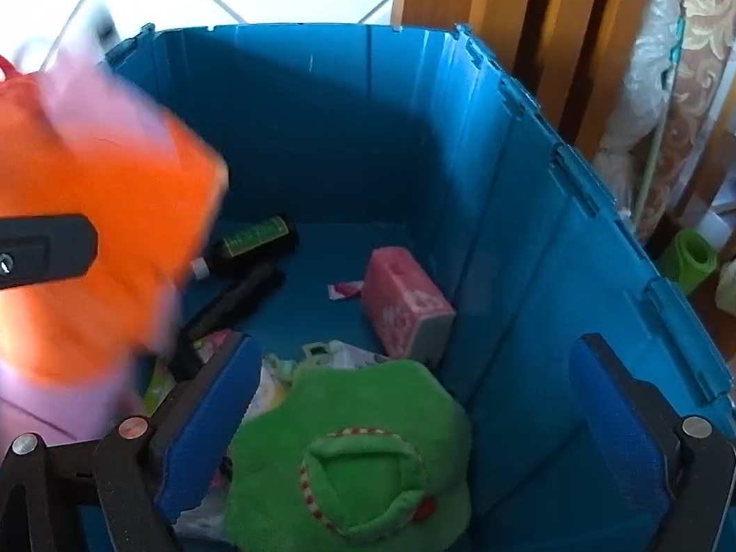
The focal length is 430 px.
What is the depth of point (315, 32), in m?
0.468
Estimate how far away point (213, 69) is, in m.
0.469
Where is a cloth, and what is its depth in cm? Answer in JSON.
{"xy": [347, 492], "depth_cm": 26.4}
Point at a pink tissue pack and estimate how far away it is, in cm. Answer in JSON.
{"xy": [409, 315], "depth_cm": 40.0}
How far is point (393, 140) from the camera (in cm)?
56.4
